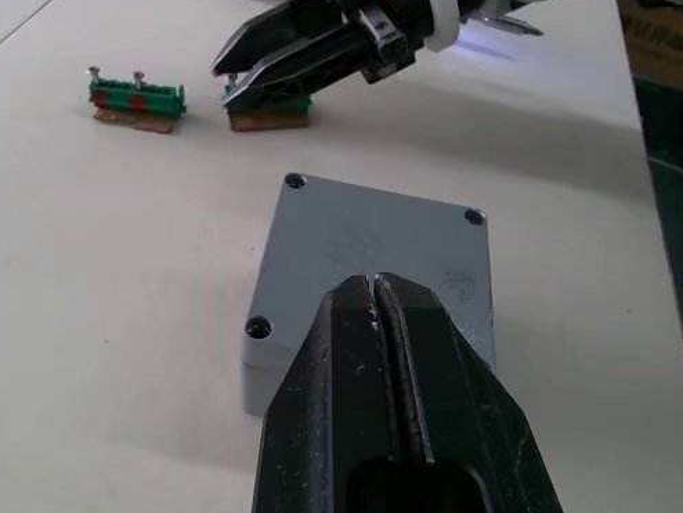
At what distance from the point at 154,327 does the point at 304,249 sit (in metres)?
0.078

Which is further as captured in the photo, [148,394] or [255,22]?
[255,22]

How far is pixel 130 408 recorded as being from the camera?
0.641 feet

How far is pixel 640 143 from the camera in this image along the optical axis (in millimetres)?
347

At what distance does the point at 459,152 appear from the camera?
0.308 m

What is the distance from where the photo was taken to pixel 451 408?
0.063 m

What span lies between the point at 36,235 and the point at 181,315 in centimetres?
7.8

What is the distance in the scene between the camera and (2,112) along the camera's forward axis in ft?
0.909

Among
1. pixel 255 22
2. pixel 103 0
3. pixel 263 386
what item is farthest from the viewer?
pixel 103 0

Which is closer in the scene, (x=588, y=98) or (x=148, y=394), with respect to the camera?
(x=148, y=394)

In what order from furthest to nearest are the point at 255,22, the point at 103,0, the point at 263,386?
the point at 103,0, the point at 255,22, the point at 263,386

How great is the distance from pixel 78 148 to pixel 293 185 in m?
0.138

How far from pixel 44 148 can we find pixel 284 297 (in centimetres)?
17.7

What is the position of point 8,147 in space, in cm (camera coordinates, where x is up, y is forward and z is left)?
(5.5, 26.4, 16.6)

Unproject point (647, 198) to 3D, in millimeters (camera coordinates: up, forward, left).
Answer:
(33, 316, -175)

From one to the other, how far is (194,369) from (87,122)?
0.515 feet

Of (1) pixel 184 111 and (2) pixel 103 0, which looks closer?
(1) pixel 184 111

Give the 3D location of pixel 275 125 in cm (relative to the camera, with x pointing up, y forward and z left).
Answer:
(7.2, 29.6, 3.6)

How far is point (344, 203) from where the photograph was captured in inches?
7.79

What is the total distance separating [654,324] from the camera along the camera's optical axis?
261mm

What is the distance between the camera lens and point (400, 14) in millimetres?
261

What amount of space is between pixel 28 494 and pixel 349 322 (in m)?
0.158

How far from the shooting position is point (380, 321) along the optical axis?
78 millimetres
